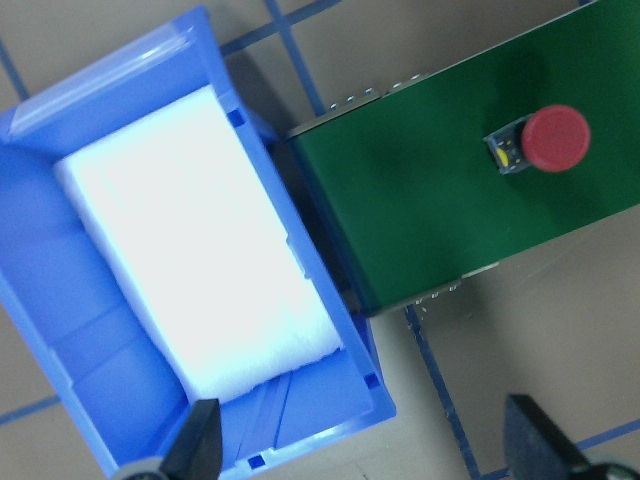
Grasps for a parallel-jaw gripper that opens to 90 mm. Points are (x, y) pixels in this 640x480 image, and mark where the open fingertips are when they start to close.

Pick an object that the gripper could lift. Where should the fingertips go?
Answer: [[529, 96], [538, 187]]

